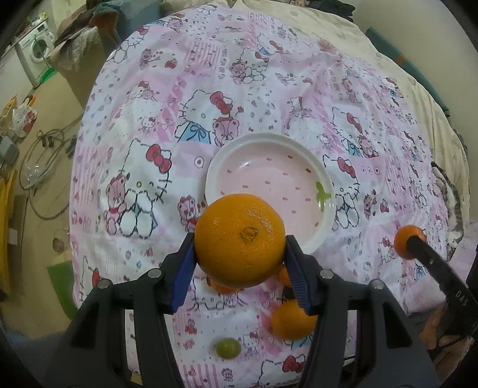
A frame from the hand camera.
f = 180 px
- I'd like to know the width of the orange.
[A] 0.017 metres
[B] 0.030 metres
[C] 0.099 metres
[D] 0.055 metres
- D
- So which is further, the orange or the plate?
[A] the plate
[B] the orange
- A
